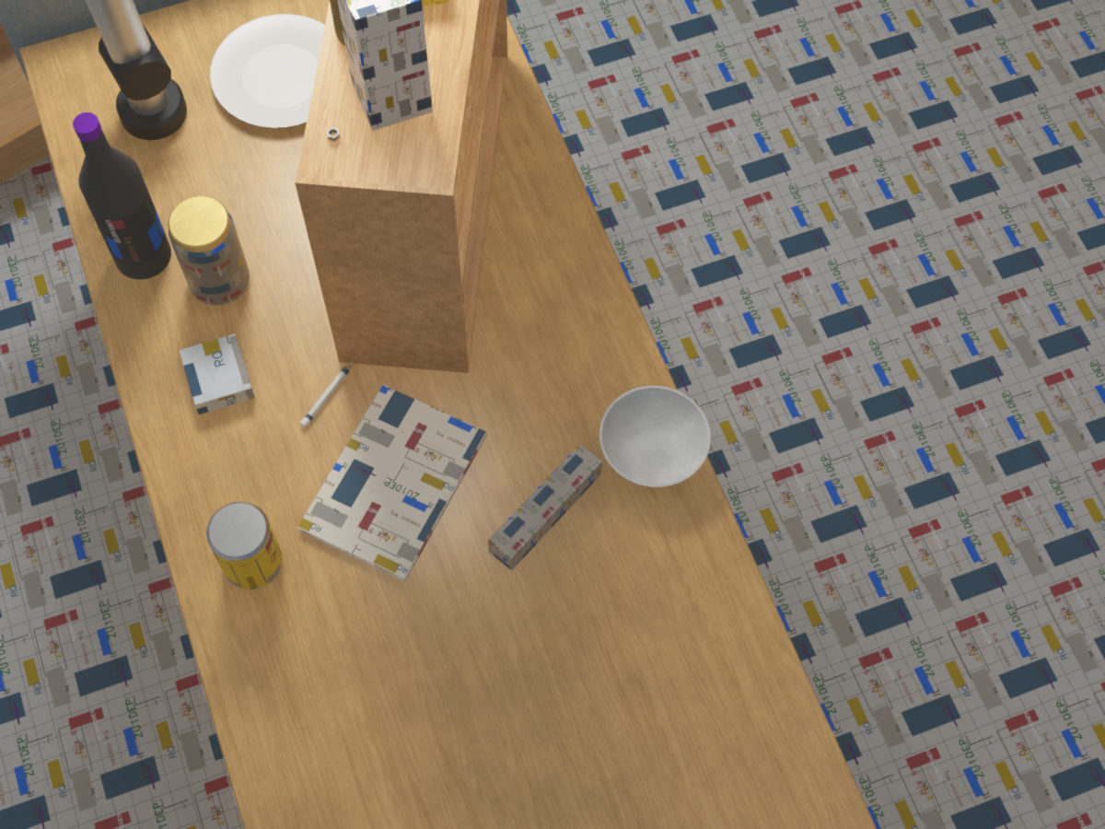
Operator: Tell me: the box at pixel (545,507) or the plate at pixel (268,69), which is nearer the camera?
Robot: the box
Operator: Looking at this photo, what's the depth of the pencil at pixel (325,395)? A rough figure will do.
Robot: about 2.0 metres
Operator: From this vantage point, how far off is the bowl at pixel (655,436)? A rough figure will do.
Robot: about 2.0 metres
Operator: Which has the larger distance to the camera, the spot at (214,285) or the spot at (388,72)?
Robot: the spot at (214,285)
Operator: I need to know which of the spot at (389,243) and the spot at (249,258) is farther from the camera.
Robot: the spot at (249,258)
Operator: how far away is the spot at (547,693) from the camera in this shot
A rough figure will do.
Robot: about 1.9 metres
Operator: Distance from camera to the spot at (282,274): does it exceed 3 metres? Answer yes or no.
Robot: no
Operator: Could you check if the spot at (638,422) is closer to the camera than 5 metres? Answer yes or no.
Robot: yes
